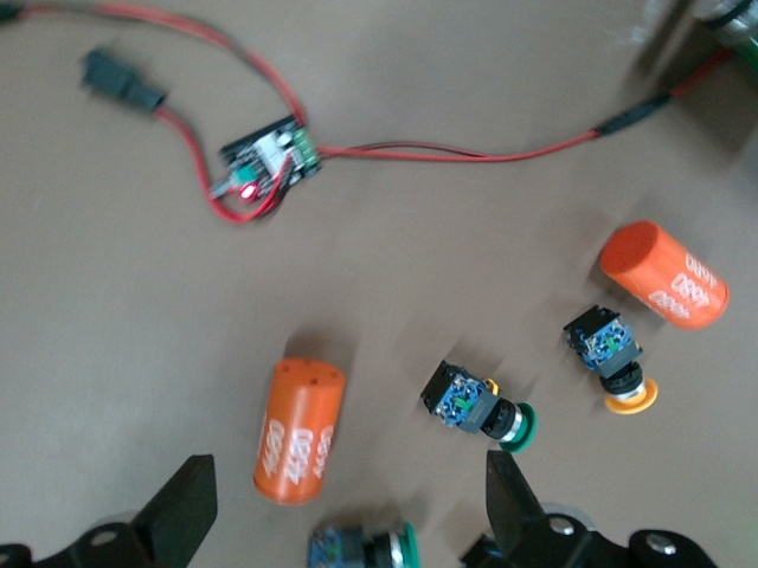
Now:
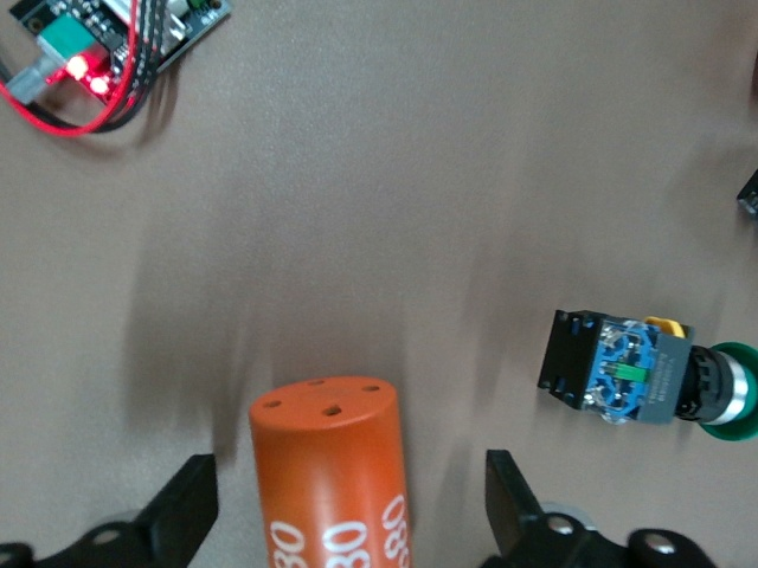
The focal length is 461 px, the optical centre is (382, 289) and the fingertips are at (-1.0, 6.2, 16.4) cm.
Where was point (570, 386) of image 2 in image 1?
[431, 401]
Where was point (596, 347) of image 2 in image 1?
[449, 386]
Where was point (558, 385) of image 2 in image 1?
[428, 399]
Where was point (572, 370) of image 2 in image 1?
[435, 394]
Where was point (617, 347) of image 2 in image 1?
[460, 390]
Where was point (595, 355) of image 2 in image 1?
[447, 390]
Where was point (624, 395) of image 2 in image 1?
[456, 414]
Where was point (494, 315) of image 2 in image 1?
[408, 354]
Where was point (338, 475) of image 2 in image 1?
[307, 407]
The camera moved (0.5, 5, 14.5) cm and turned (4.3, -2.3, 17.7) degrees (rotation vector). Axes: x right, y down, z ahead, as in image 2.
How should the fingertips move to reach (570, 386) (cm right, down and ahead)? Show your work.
Match in image 1: (431, 401)
Lens distortion: small
Without the rotation = (431, 401) rotated by (-4.3, 2.3, -17.7) degrees = (489, 415)
Parallax in x = 489 - 570 = -81 px
Pixels from centre = 489 - 382 = 107 px
Depth = (focal length * move right - pixels from centre * move ahead) / parallax = (461 * 0.5 - 107 * 14.5) / (-81) = (230.5 - 1551.5) / (-81) = -1321 / (-81) = 16.3 cm
Right of the camera = (x - centre x) * depth / focal length = (570 - 382) * 16.3 / 461 = 6.6 cm
Down from the camera = (y - centre y) * depth / focal length = (386 - 289) * 16.3 / 461 = 3.4 cm
From the fingertips = (right, down, depth) - fingertips = (6.6, 3.4, 16.3) - (-1.0, 6.2, 16.4) = (7.6, -2.8, -0.1) cm
Between the fingers? no
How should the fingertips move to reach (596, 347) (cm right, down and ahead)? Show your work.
Match in image 1: (449, 386)
Lens distortion: small
Without the rotation = (449, 386) rotated by (-4.3, 2.3, -17.7) degrees = (502, 394)
Parallax in x = 502 - 596 = -94 px
Pixels from centre = 502 - 382 = 120 px
Depth = (focal length * move right - pixels from centre * move ahead) / parallax = (461 * 0.5 - 120 * 14.5) / (-94) = (230.5 - 1740) / (-94) = -1509.5 / (-94) = 16.1 cm
Right of the camera = (x - centre x) * depth / focal length = (596 - 382) * 16.1 / 461 = 7.5 cm
Down from the camera = (y - centre y) * depth / focal length = (347 - 289) * 16.1 / 461 = 2.0 cm
From the fingertips = (right, down, depth) - fingertips = (7.5, 2.0, 16.1) - (-1.0, 6.2, 16.4) = (8.5, -4.2, -0.3) cm
Between the fingers? no
